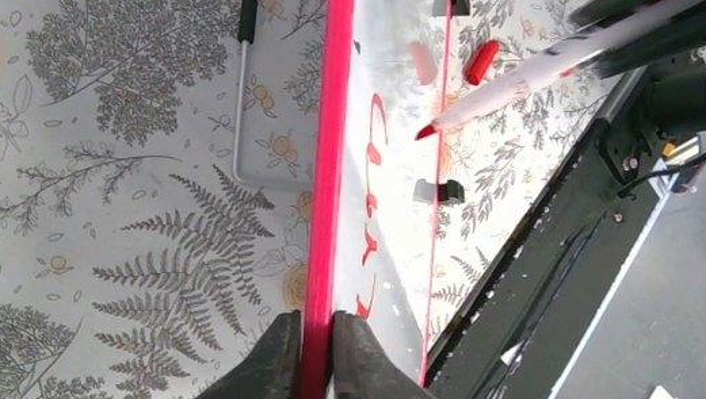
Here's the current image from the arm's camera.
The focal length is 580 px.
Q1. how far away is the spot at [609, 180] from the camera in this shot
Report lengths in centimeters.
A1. 57.9 cm.

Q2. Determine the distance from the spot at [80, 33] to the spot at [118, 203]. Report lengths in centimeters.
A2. 9.7 cm.

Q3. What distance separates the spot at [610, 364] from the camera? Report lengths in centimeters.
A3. 57.1 cm.

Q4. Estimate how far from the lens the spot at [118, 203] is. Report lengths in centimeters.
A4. 33.4 cm.

